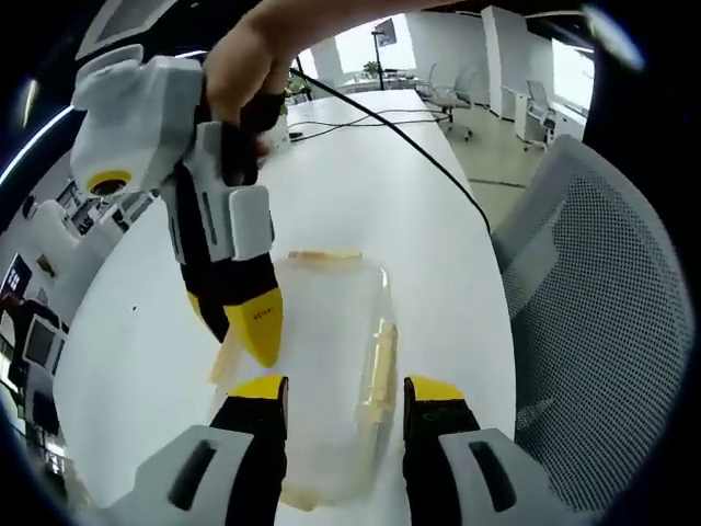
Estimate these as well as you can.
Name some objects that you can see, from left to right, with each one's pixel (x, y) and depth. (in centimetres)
clear plastic tray: [337, 355]; 20.3 cm
white office chair: [448, 99]; 206.4 cm

